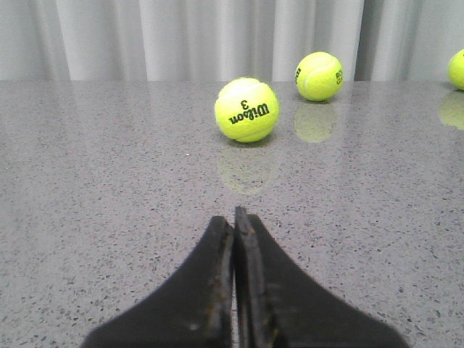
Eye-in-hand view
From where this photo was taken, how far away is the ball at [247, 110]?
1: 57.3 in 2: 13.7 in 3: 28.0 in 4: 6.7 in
2
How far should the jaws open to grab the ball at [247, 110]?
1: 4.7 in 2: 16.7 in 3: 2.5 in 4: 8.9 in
3
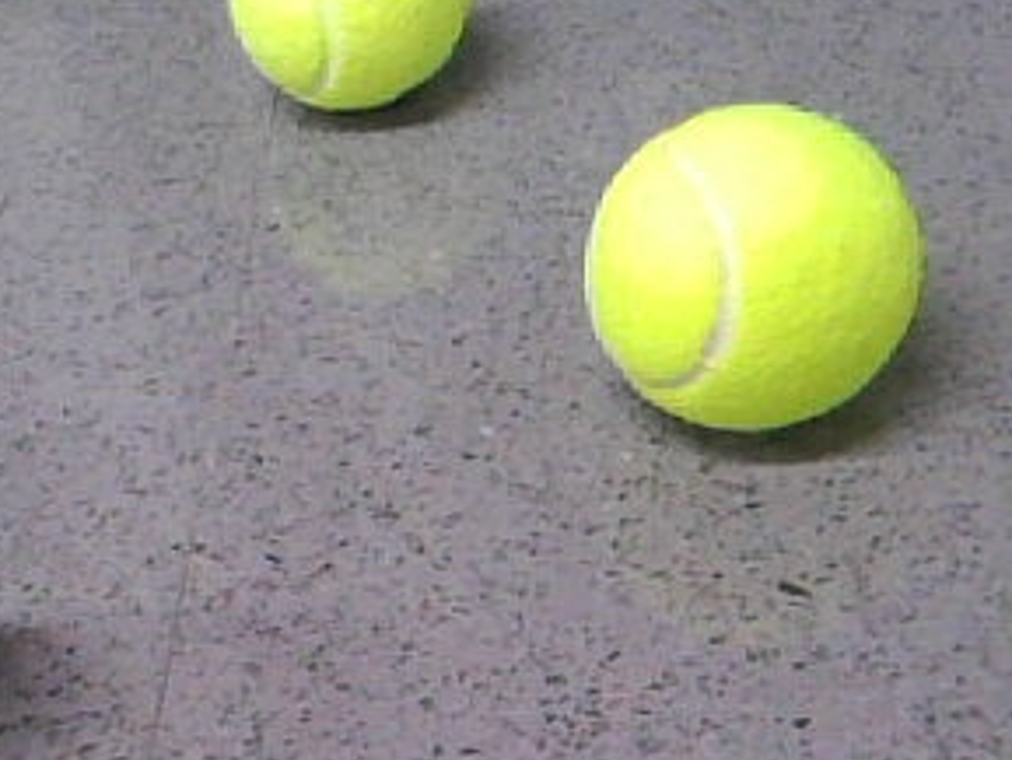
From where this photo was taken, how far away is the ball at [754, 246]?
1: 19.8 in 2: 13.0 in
2
